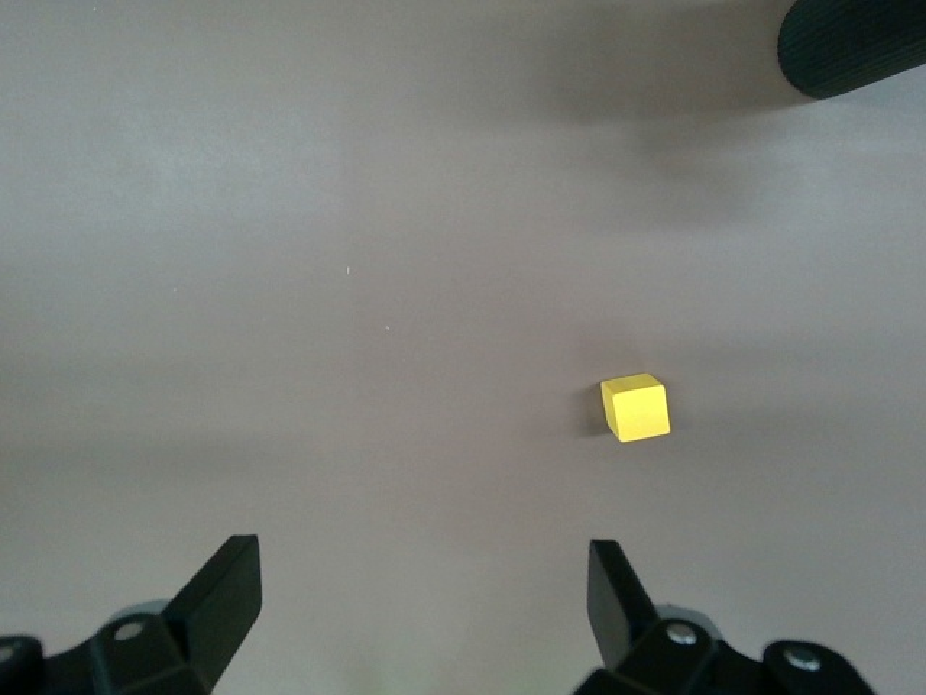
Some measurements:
Prompt: How far forward of the tool tip is the cube near 637,406, along the tool axis? Measure in metres.
Response: 0.36 meters

Prompt: Is the target, the cube near 637,406, left or right of where the fingers are?
Response: right

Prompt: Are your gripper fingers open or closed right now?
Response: My gripper fingers are open, with a wide gap between them.

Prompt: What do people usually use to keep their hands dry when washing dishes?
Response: Rubber gloves

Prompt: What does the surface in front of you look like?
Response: A plain, smooth grey surface

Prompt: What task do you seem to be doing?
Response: I seem to be getting ready to pick up a small yellow block.

